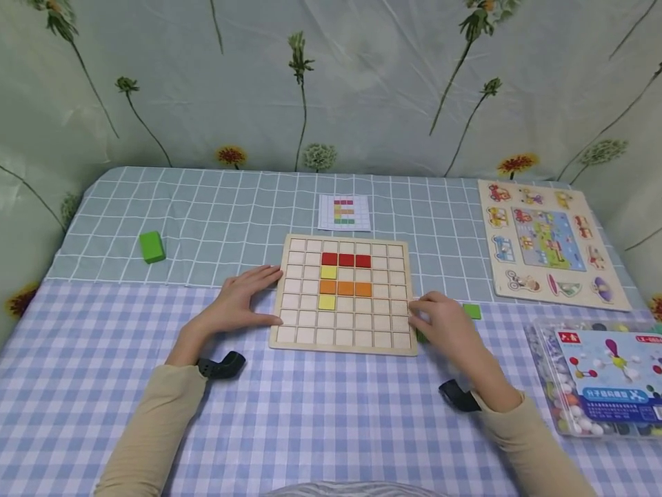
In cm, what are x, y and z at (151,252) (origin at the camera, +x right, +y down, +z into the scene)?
(-30.4, 0.7, 54.5)

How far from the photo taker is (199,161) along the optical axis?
708 mm

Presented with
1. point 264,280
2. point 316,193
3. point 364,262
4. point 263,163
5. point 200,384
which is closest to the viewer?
point 200,384

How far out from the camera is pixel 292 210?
625 millimetres

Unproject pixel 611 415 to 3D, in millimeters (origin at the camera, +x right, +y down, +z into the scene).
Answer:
(358, 236, 412)

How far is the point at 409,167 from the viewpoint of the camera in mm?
727

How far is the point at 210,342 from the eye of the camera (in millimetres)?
479

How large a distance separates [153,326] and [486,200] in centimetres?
65.6

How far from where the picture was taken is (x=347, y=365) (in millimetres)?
474

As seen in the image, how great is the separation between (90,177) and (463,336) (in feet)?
2.449

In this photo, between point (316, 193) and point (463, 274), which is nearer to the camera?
point (463, 274)

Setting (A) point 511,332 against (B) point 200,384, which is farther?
(A) point 511,332

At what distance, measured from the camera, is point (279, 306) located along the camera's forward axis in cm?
51.2

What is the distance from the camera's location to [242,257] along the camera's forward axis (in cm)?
56.1

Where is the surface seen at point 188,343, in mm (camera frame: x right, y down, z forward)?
(-185, 136, 417)

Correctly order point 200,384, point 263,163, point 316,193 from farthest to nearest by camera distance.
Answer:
point 263,163
point 316,193
point 200,384

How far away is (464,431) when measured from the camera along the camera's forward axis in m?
0.428

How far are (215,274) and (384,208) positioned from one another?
0.342m

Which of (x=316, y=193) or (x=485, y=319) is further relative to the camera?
(x=316, y=193)

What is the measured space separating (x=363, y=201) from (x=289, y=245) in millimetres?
182

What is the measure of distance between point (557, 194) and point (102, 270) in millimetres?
877

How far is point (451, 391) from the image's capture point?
0.434 metres

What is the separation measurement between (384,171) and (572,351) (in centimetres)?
50.6
